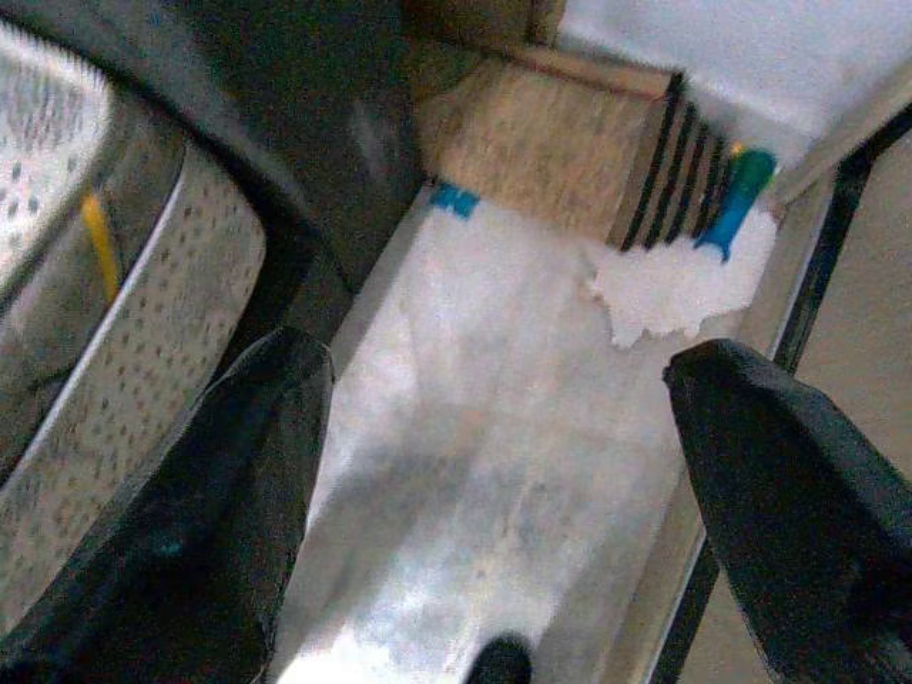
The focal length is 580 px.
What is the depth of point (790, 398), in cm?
7.3
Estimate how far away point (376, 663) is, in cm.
65.2
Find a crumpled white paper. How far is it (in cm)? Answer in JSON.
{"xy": [671, 277], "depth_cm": 74.7}
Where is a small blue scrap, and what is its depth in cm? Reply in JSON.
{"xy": [452, 197], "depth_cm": 78.2}
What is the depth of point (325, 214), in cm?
55.9
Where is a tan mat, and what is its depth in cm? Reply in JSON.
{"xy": [547, 141], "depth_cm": 72.3}
